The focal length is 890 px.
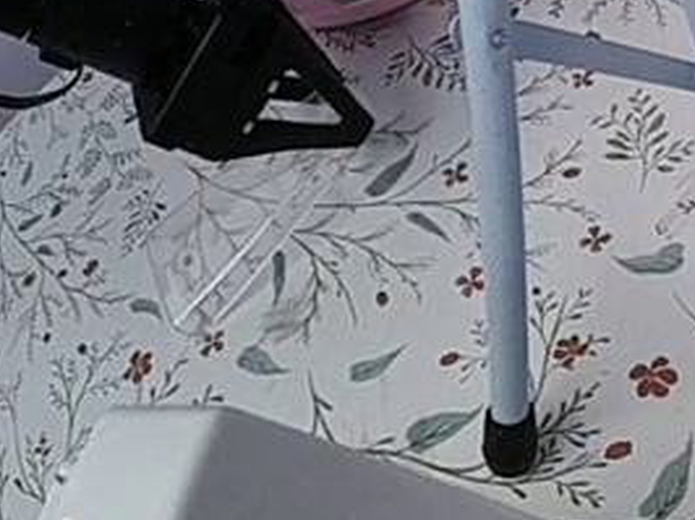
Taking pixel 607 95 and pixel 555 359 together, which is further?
pixel 607 95

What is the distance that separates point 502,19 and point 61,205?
423 mm

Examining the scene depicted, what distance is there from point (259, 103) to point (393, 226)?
9.1 cm

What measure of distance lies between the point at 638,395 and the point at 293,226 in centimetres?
20.3

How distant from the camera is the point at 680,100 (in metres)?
0.366

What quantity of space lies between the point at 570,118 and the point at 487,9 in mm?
188

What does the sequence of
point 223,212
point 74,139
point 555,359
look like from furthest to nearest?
point 74,139, point 223,212, point 555,359

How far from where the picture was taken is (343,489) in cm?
13.4

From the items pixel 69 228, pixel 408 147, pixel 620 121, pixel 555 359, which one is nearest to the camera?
pixel 555 359

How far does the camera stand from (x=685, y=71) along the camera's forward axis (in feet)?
1.014

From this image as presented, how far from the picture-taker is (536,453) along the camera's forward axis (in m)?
0.309

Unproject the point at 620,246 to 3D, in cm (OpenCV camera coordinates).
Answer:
(10.8, -0.5, 34.1)

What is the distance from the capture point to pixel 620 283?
0.332 metres

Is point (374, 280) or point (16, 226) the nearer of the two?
point (374, 280)

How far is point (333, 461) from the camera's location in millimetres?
134

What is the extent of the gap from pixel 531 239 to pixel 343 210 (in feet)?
0.341

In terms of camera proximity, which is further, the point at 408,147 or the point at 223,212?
the point at 223,212

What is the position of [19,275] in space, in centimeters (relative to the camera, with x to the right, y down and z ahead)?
(-21.2, 1.0, 55.0)

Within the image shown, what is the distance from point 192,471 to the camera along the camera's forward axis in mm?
116

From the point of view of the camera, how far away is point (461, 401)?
0.339 m

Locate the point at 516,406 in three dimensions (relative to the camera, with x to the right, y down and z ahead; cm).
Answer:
(5.6, 4.8, 28.7)

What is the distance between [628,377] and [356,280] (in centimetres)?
13.9

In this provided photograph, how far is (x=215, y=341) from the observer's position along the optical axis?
0.425 metres
